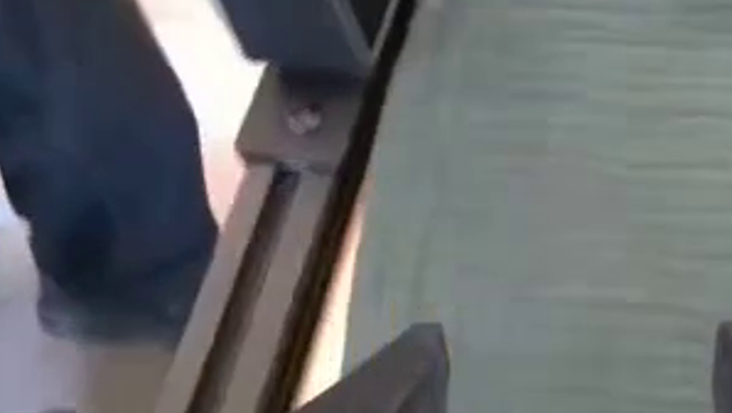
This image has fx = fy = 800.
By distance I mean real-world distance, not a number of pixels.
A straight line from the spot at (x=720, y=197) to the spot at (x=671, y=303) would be 27 mm long.
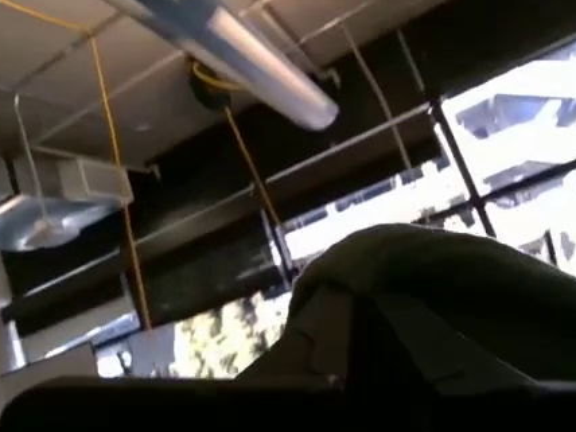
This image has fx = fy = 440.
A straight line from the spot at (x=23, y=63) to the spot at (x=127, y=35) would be 470 mm long.
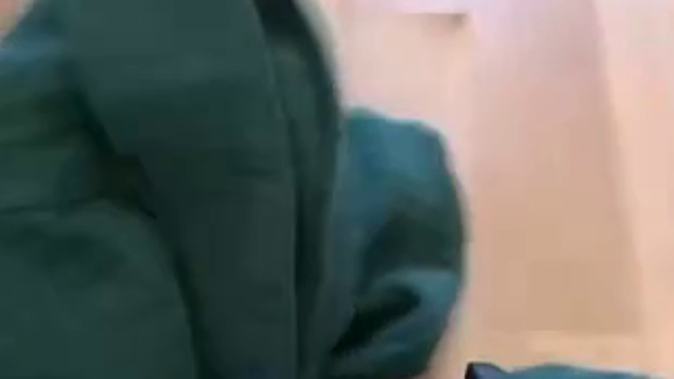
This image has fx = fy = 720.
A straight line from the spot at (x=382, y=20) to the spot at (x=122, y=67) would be 165 mm long.
